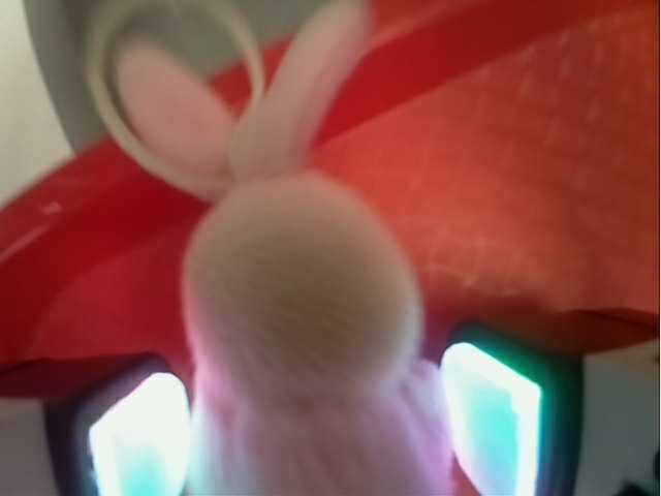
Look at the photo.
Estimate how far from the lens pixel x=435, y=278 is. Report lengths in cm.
Estimated at 7.0 centimetres.

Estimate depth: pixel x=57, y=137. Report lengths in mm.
It's roughly 81 millimetres from the lens.

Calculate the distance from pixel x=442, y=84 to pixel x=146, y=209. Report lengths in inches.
Somewhere around 2.7 inches.

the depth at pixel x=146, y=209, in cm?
It's 6.8 centimetres away.

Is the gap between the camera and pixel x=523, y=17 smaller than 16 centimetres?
Yes

